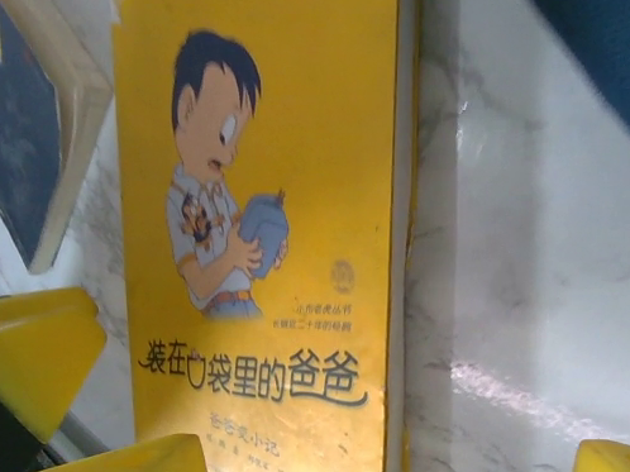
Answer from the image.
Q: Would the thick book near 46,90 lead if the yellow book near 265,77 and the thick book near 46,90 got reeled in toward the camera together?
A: no
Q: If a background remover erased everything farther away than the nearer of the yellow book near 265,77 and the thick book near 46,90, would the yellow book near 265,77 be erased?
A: no
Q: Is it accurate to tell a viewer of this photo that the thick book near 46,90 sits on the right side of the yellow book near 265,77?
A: no
